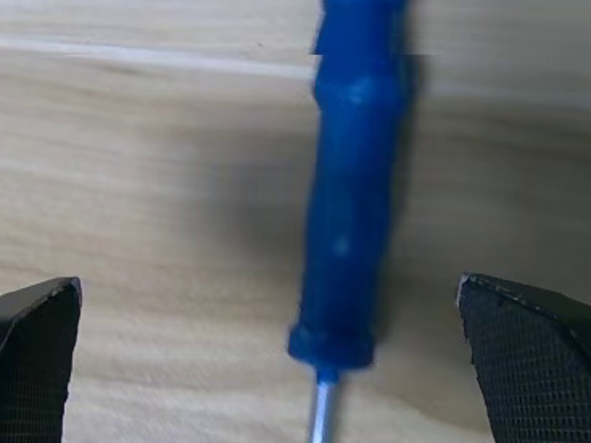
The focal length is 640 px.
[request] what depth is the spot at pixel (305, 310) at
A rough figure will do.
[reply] 146 mm
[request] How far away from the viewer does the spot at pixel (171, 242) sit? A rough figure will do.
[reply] 163 mm
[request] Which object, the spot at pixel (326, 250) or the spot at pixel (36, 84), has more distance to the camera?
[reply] the spot at pixel (36, 84)
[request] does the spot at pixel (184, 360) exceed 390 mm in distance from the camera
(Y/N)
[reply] N
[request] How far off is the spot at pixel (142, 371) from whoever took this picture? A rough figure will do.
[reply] 158 mm
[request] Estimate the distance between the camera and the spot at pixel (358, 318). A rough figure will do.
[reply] 143 mm
